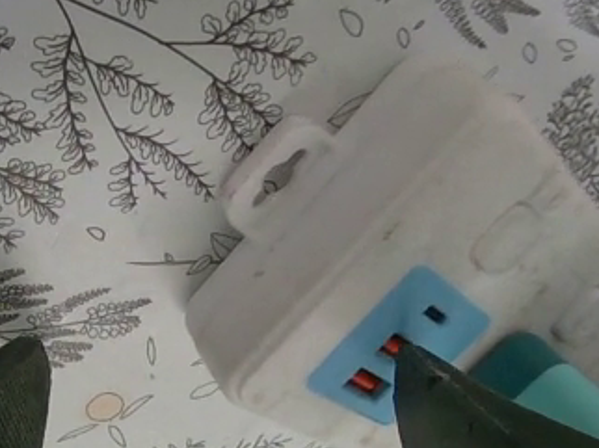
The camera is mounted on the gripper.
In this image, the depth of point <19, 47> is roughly 11.8 cm.
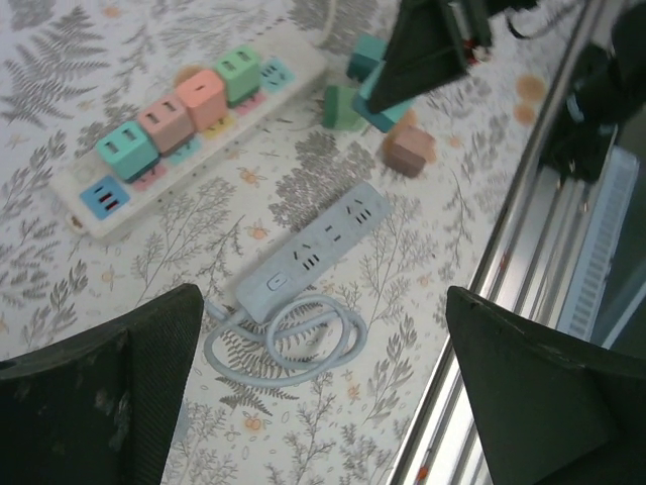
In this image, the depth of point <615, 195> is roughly 46.5 cm.
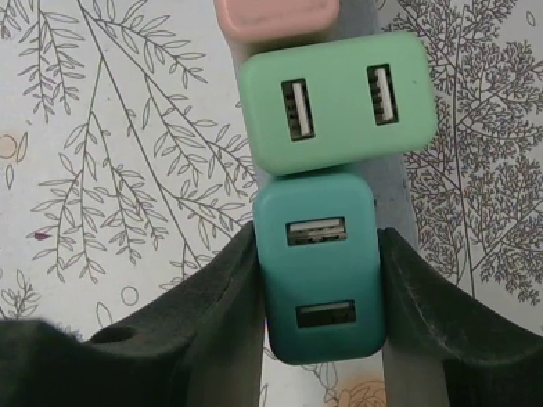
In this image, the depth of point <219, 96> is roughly 18.3 cm.
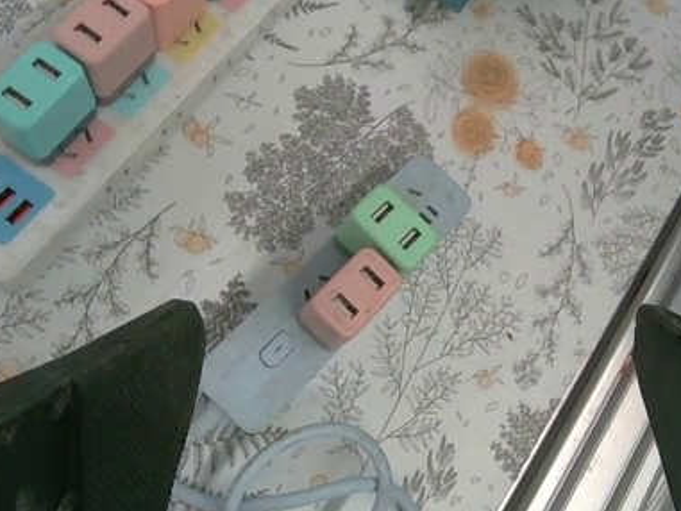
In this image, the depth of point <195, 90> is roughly 38.0 cm.
